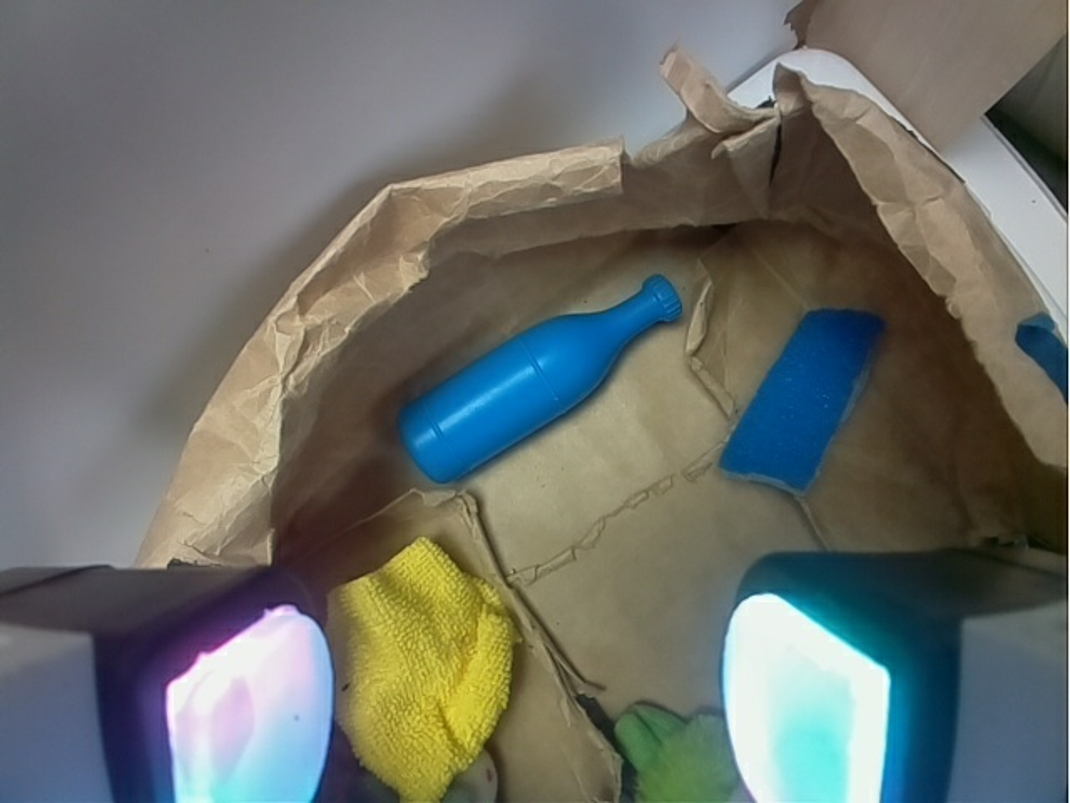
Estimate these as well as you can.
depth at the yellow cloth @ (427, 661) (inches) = 7.0
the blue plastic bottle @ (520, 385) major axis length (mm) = 110
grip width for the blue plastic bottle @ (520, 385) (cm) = 3.2
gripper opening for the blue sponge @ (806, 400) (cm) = 2.8
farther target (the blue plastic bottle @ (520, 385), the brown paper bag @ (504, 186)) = blue plastic bottle
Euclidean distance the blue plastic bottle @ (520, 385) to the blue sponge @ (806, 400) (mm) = 95
